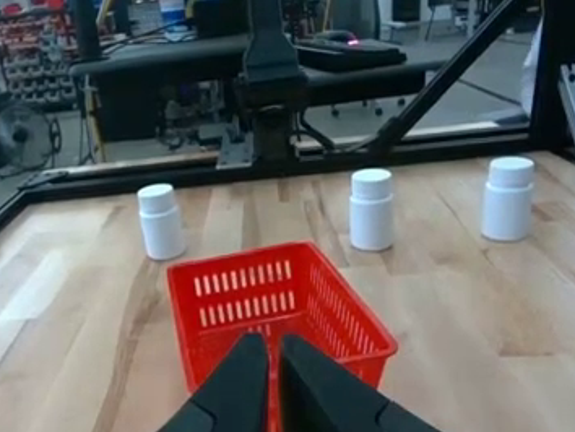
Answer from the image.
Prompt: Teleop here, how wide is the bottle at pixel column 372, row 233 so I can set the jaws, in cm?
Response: 3.9 centimeters

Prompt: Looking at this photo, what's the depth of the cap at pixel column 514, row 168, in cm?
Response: 47.1 centimeters

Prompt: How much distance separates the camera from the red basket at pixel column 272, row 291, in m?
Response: 0.419 meters

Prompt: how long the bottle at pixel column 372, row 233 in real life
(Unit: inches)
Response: 3.1 inches

